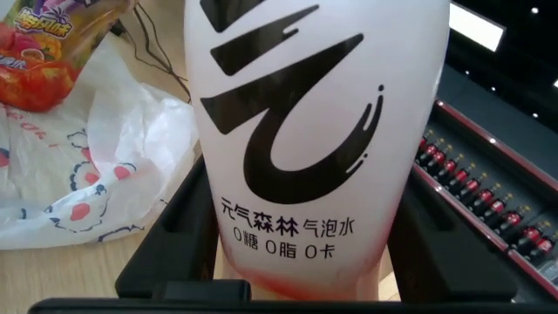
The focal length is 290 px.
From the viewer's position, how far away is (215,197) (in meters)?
0.081

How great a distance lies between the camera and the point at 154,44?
0.704 m

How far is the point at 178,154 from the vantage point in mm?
264

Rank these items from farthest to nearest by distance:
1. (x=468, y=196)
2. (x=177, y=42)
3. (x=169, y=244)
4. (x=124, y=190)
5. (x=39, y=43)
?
(x=468, y=196)
(x=177, y=42)
(x=39, y=43)
(x=124, y=190)
(x=169, y=244)

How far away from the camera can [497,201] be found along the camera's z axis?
6.855 feet

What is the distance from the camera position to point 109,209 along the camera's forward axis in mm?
185

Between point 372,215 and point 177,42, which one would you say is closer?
point 372,215

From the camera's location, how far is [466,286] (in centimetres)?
6.3

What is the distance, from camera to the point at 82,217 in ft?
0.540

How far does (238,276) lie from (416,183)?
0.065 m

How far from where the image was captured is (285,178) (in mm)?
66

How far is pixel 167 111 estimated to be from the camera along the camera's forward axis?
1.003ft

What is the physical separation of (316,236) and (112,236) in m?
0.191

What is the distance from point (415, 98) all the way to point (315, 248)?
4.4 cm

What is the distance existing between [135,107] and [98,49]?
0.083 metres

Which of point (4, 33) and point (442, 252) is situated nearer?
point (442, 252)

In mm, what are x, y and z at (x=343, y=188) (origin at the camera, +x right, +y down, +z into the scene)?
(15, 7, 67)

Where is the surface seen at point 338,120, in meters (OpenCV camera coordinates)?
(0.012, -0.008, 0.059)

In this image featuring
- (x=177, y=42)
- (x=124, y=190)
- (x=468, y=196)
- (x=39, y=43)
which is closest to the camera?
(x=124, y=190)

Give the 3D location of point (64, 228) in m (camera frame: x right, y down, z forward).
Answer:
(-0.120, 0.040, 0.157)

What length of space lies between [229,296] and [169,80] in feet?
2.071

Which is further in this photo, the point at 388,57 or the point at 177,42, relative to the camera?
the point at 177,42

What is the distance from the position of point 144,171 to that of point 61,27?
0.135 metres
